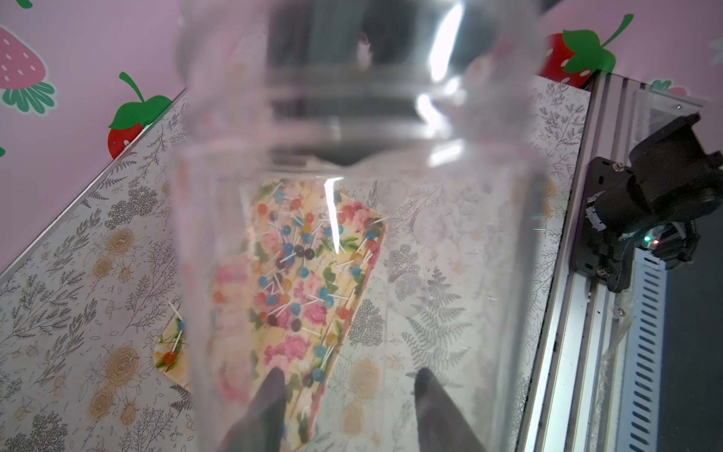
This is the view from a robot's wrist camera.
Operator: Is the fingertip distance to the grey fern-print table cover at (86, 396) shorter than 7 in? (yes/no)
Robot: No
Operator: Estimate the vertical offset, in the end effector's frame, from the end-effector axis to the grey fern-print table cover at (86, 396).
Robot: 8.8 in down
